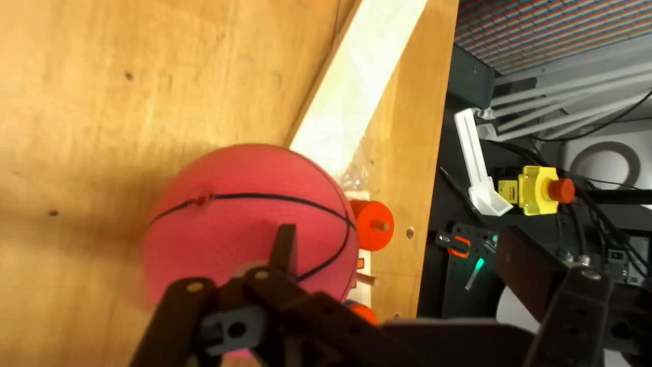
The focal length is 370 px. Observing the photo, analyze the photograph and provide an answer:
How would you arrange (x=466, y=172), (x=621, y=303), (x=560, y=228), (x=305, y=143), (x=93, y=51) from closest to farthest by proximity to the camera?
(x=621, y=303) → (x=93, y=51) → (x=305, y=143) → (x=466, y=172) → (x=560, y=228)

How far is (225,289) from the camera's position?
0.115 m

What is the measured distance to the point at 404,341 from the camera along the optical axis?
87 mm

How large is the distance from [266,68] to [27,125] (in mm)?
156

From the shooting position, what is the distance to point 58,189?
0.725ft

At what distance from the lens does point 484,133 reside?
2.159ft

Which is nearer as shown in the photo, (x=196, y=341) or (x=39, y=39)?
(x=196, y=341)

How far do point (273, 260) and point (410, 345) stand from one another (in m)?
0.056

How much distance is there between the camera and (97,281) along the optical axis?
231 millimetres

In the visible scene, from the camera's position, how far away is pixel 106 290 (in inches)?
9.17

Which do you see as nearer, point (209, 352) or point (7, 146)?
point (209, 352)

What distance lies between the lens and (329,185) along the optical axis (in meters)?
0.187

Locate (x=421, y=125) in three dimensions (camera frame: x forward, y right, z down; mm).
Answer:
(376, 94, -60)

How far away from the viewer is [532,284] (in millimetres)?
133

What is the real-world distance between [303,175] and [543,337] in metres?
0.120

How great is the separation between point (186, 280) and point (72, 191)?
0.538ft

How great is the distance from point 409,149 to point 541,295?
0.822ft

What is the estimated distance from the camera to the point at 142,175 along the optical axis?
24.4cm

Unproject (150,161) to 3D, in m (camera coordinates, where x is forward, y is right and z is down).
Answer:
(0.247, -0.118, -0.016)

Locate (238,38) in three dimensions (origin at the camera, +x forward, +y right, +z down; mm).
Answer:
(279, -67, -109)

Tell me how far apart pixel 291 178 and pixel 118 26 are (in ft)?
0.540

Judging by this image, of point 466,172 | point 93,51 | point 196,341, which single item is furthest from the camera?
point 466,172

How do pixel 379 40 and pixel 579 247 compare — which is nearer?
pixel 379 40
